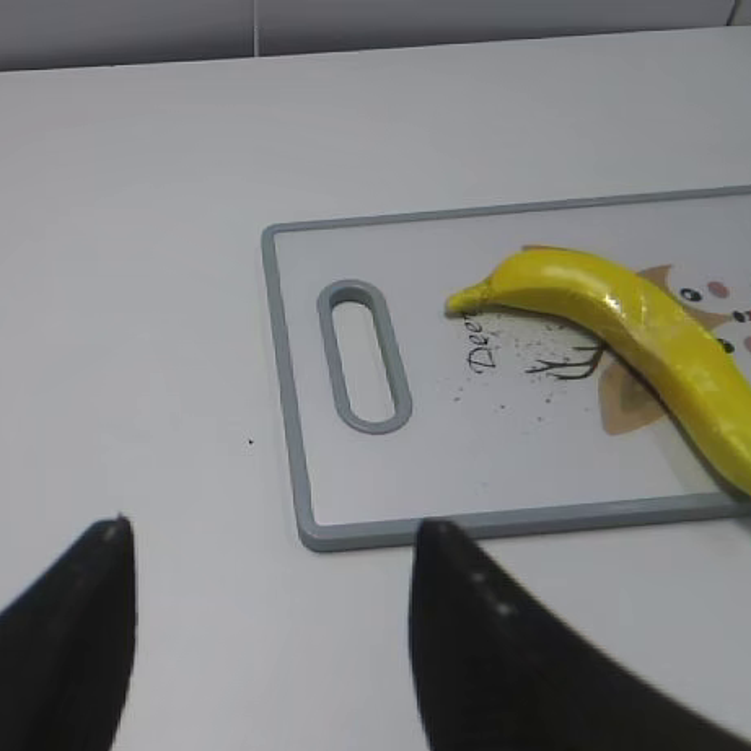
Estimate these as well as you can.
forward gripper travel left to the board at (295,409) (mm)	286
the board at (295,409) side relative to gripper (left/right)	right
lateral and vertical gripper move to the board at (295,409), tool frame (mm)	right: 16 / down: 95
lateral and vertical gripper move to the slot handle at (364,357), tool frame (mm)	right: 55 / down: 77
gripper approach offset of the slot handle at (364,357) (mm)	316
